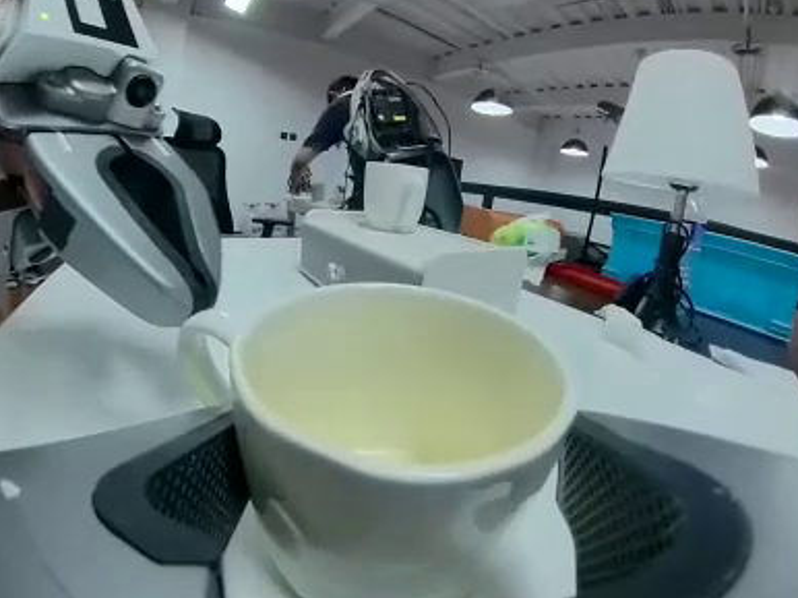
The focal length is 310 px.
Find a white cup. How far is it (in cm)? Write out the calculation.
Location: (391, 187)
Endpoints: (364, 198), (424, 198)
Span in the image = 424 − 364 = 60 px
Real span ≈ 7.2 cm
Depth = focal length × real span / span in the image = 310 × 7.2 / 60 = 37.2 cm
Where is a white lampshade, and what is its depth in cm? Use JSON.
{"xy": [681, 131], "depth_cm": 26.9}
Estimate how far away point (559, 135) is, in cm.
518.6
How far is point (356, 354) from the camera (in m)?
0.106
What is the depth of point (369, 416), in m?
0.109
